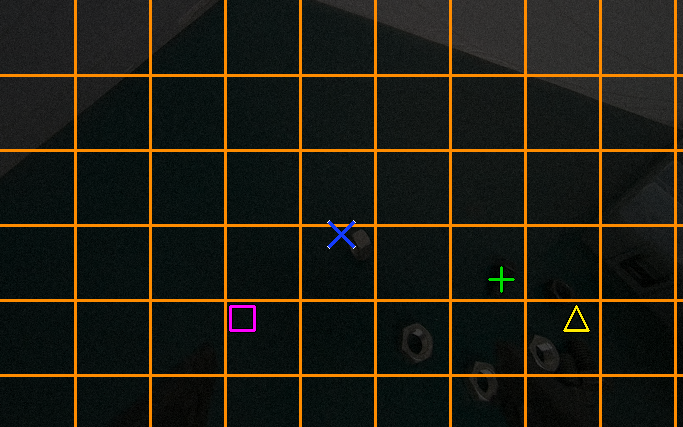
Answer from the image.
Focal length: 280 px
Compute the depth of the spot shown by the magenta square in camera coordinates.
roughly 8.6 inches
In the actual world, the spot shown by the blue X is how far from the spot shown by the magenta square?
roughly 4.0 inches
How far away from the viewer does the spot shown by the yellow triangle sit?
roughly 9.7 inches
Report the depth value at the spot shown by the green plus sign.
roughly 9.7 inches
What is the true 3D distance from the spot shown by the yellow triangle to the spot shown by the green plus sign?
roughly 3.0 inches
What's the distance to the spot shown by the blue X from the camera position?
roughly 10.3 inches
